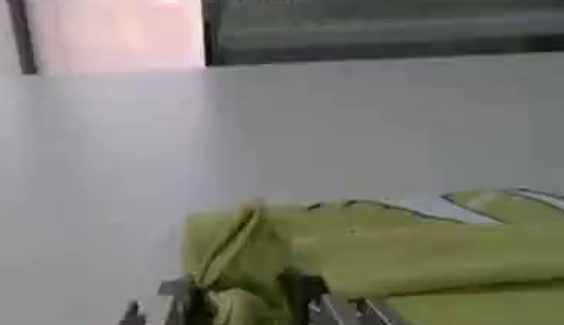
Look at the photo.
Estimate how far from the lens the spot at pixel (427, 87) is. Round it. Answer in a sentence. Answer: The estimated depth of the spot at pixel (427, 87) from the camera is 48 centimeters.
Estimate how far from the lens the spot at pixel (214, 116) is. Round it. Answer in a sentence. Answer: The estimated depth of the spot at pixel (214, 116) from the camera is 43 centimeters.
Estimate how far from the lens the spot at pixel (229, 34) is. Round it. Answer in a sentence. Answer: The estimated depth of the spot at pixel (229, 34) from the camera is 111 centimeters.
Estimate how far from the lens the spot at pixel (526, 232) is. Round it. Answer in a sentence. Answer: The estimated depth of the spot at pixel (526, 232) from the camera is 26 centimeters.
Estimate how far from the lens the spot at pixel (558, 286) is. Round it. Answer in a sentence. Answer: The estimated depth of the spot at pixel (558, 286) from the camera is 23 centimeters.
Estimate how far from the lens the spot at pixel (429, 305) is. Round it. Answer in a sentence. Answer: The estimated depth of the spot at pixel (429, 305) from the camera is 22 centimeters.
